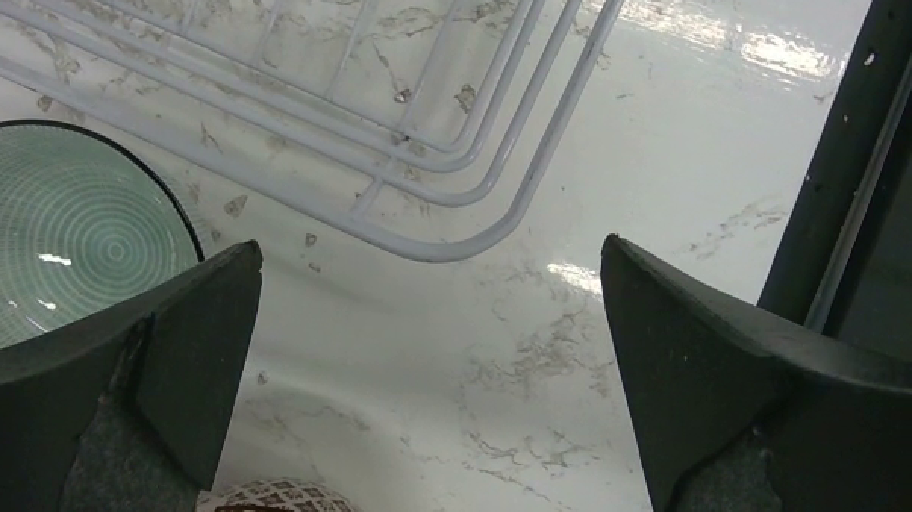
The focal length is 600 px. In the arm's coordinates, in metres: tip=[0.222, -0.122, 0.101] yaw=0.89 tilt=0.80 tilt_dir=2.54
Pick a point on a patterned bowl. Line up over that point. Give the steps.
Patterned bowl: at (61, 226)
Going straight down, the gripper lands at: (451, 206)
Gap right in the image ≈ -0.151 m
Gap up in the image ≈ -0.006 m
Image right, in the arm's axes = (cos(yaw), sin(yaw)) = (cos(0.89), sin(0.89)) = (0.629, 0.777)
Image up, in the arm's axes = (-sin(yaw), cos(yaw)) = (-0.777, 0.629)
Move = gap right * image right + gap up * image up = -0.151 * (0.629, 0.777) + (-0.006) * (-0.777, 0.629) = (-0.090, -0.121) m
Goal = tip + move = (0.222, -0.122) + (-0.090, -0.121) = (0.132, -0.243) m
Length of the move = sqrt((-0.090)^2 + (-0.121)^2) = 0.151 m
Already lined up (within 0.02 m)? 0.151 >= 0.02, so no
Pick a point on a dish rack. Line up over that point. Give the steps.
Dish rack: at (402, 93)
Going straight down, the gripper lands at: (451, 206)
Gap right in the image ≈ -0.019 m
Gap up in the image ≈ 0.046 m
Image right, in the arm's axes = (cos(yaw), sin(yaw)) = (cos(0.89), sin(0.89)) = (0.629, 0.777)
Image up, in the arm's axes = (-sin(yaw), cos(yaw)) = (-0.777, 0.629)
Move = gap right * image right + gap up * image up = -0.019 * (0.629, 0.777) + 0.046 * (-0.777, 0.629) = (-0.048, 0.014) m
Goal = tip + move = (0.222, -0.122) + (-0.048, 0.014) = (0.174, -0.108) m
Length of the move = sqrt((-0.048)^2 + 0.014^2) = 0.050 m
Already lined up (within 0.02 m)? 0.050 >= 0.02, so no
